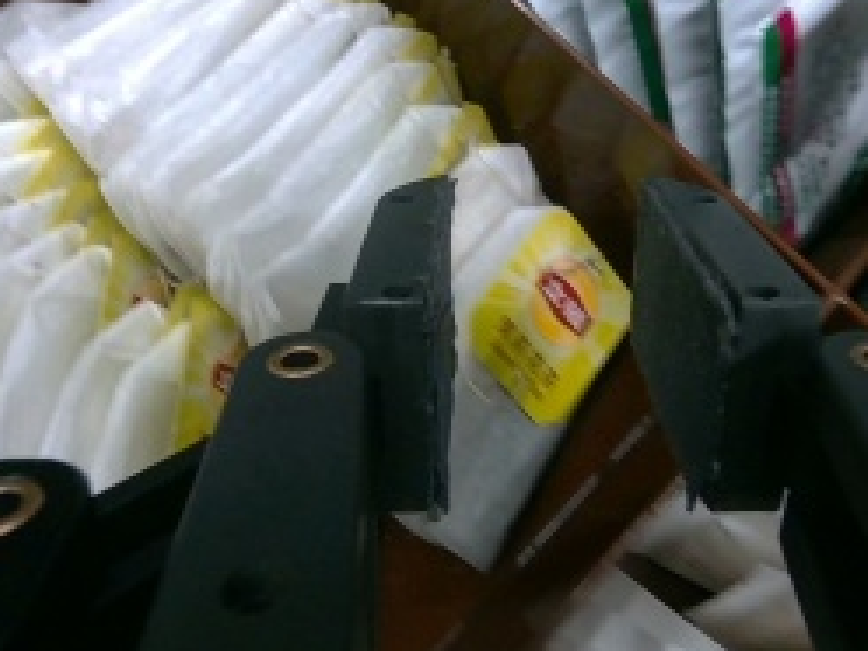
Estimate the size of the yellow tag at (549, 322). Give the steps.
Actual size ≈ 3.0 cm
Edge pixels: (505, 386), (597, 254)
Size in pixels = √((597 - 505)² + (386 - 254)²) = 161 px
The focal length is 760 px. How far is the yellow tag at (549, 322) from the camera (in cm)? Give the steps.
Depth = focal length × actual size / size in pixels = 760 × 3.0 / 161 = 14.2 cm
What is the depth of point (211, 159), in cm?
11.8
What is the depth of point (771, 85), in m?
0.129
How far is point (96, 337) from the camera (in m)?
0.113
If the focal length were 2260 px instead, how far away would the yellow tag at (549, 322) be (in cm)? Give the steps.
Depth = focal length × actual size / size in pixels = 2260 × 3.0 / 161 = 42.1 cm
